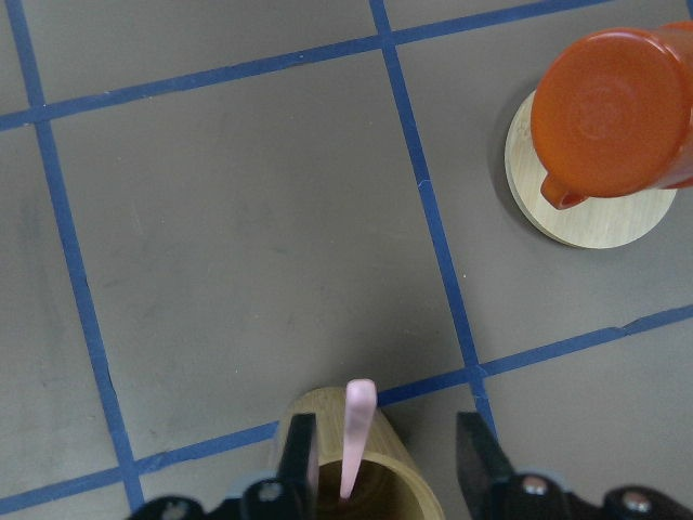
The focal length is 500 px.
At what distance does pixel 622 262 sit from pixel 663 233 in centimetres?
3.9

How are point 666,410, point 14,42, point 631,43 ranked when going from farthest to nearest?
1. point 666,410
2. point 14,42
3. point 631,43

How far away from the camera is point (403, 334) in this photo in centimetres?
34.3

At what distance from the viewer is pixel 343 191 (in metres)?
0.342

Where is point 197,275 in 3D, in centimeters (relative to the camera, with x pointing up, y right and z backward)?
(-1.0, -9.9, -33.2)

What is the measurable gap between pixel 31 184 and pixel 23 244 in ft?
0.127

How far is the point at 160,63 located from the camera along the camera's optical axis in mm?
334

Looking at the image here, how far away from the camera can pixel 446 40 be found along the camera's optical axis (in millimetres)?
353

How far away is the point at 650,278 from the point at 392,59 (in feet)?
0.792

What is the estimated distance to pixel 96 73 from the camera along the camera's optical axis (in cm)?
33.0

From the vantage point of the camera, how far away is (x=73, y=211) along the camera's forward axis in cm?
32.6

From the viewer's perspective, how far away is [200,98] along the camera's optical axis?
1.101 feet

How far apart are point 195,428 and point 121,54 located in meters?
0.250

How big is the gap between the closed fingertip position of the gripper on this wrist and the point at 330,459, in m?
0.059

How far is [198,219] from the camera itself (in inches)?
13.10

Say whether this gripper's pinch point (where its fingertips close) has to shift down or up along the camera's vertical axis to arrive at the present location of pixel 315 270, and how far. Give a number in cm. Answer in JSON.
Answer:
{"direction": "up", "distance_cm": 5.1}

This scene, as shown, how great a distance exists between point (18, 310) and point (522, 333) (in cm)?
33.3

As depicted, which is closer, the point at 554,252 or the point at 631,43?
the point at 631,43

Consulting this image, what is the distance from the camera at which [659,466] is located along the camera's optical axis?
0.357m

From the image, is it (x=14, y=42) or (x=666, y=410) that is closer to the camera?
(x=14, y=42)

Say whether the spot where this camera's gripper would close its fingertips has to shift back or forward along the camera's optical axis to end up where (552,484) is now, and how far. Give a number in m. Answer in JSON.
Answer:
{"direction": "back", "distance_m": 0.050}

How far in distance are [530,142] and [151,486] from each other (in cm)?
33.7

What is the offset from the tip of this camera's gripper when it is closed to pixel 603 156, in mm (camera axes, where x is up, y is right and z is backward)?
(99, 91, -42)

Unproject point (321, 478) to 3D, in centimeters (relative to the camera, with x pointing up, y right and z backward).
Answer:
(-13.9, -1.8, -32.1)

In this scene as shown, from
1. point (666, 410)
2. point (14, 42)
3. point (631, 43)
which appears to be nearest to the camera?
point (631, 43)

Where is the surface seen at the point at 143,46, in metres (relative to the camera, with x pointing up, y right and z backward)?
(0.142, -0.136, -0.333)
